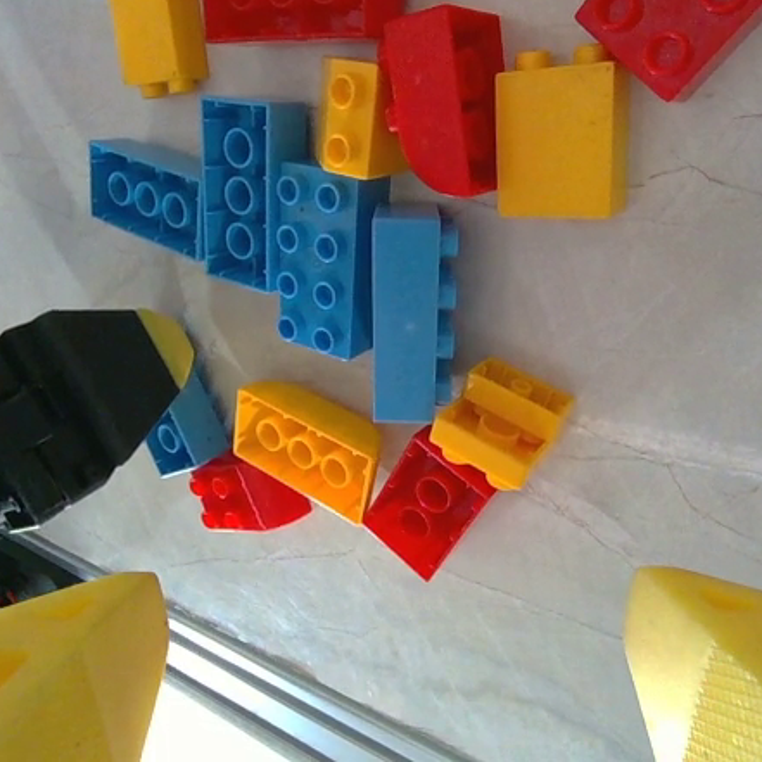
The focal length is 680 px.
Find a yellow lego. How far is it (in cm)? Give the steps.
Pixel: (304, 448)
Opposite edges: (286, 484), (329, 399)
Size in the image = sqrt((329 - 286)^2 + (484 - 399)^2) = 95 px
Real size ≈ 3.7 cm
Distance from the camera = focal length * real size / size in the image = 680 * 3.7 / 95 = 26.5 cm
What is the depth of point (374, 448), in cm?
24.2
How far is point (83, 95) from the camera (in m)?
0.296
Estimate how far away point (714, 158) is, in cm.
17.1
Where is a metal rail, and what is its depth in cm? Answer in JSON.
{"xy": [287, 700], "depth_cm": 35.2}
